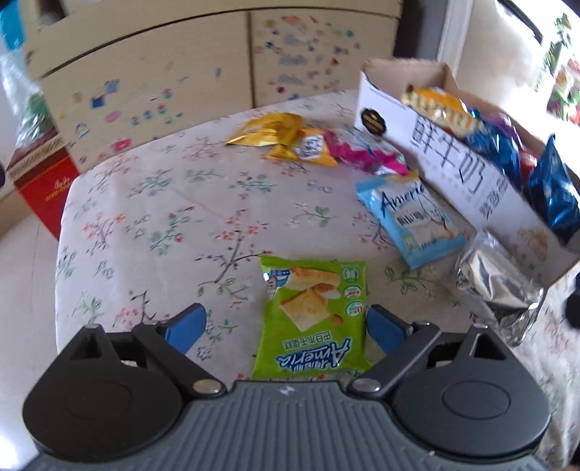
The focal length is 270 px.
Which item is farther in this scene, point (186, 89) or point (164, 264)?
point (186, 89)

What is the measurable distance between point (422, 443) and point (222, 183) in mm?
246

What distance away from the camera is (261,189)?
0.780 ft

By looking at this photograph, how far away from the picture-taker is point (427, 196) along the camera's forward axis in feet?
0.694

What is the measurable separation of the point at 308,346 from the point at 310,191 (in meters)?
0.140

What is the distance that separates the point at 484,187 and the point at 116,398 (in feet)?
0.853

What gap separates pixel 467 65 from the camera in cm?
31.9

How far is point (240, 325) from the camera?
0.535 feet

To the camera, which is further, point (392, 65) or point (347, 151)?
point (392, 65)

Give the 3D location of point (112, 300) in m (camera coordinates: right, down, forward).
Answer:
(-0.131, 0.044, 0.169)

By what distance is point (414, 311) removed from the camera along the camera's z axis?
0.166 metres

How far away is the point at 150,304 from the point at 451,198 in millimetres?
271

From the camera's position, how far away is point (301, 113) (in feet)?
1.104

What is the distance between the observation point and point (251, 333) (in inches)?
6.30

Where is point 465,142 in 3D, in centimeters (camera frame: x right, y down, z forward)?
(17.5, -9.7, 20.7)

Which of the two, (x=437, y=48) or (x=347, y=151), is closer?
(x=347, y=151)

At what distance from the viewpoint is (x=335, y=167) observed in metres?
0.256

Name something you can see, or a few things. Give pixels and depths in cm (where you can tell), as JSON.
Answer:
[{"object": "pink packet", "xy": [363, 156], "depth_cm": 21.6}, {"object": "red box", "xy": [40, 178]}, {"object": "light blue packet", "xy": [410, 217], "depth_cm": 20.1}, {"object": "gold packet", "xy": [272, 134], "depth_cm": 26.1}, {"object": "green packet", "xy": [312, 315], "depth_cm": 15.1}]
